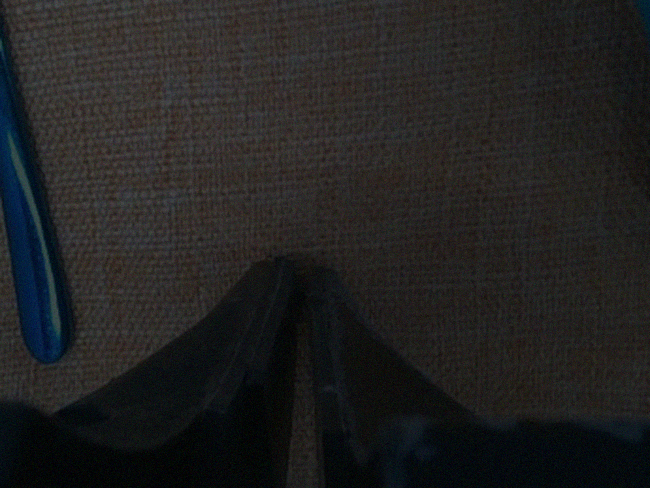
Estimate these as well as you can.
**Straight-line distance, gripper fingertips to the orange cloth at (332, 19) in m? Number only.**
0.05

